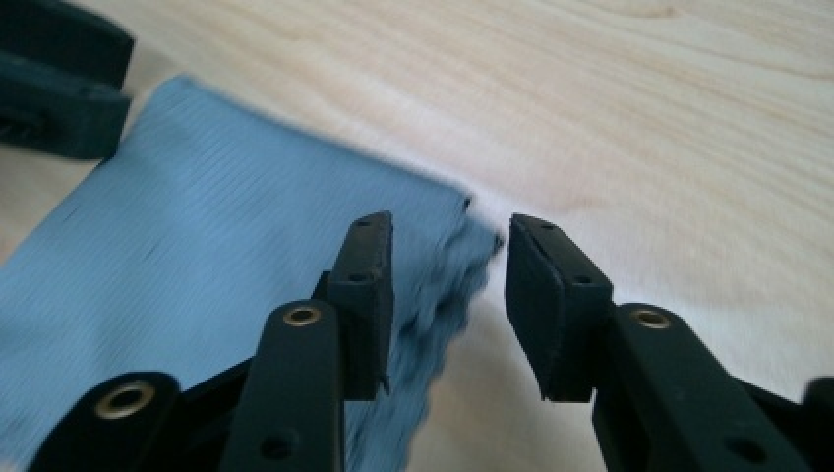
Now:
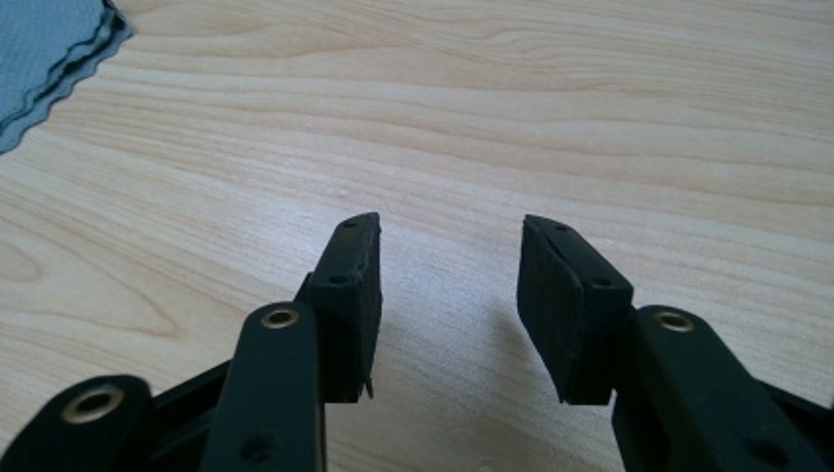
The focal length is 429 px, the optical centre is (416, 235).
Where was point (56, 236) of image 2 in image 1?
out of view
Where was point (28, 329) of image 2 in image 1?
out of view
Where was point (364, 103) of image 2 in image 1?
out of view
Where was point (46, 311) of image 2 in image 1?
out of view
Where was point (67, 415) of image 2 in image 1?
on the gripper
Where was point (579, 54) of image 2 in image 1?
out of view
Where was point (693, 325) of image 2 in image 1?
on the gripper
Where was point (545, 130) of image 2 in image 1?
out of view
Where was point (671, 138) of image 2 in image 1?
out of view
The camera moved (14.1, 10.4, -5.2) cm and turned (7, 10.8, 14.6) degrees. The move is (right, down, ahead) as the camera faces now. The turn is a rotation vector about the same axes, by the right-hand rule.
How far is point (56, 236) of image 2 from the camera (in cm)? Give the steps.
Same point in image 1: out of view, so can't triangulate
Estimated depth: about 13.2 cm
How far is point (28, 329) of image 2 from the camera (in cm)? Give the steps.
Same point in image 1: out of view, so can't triangulate
Estimated depth: about 11.6 cm
